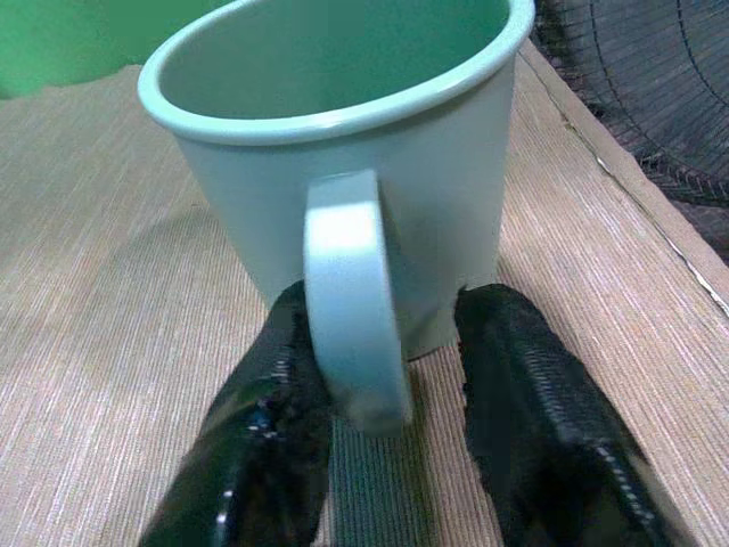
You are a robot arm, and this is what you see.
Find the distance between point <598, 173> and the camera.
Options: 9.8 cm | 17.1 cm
17.1 cm
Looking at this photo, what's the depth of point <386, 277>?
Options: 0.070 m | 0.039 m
0.070 m
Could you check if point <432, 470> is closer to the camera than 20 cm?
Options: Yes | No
Yes
